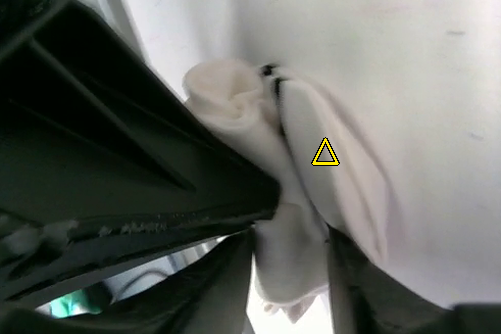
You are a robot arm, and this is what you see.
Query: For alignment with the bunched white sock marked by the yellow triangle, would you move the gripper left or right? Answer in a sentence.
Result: For the bunched white sock marked by the yellow triangle, it's right.
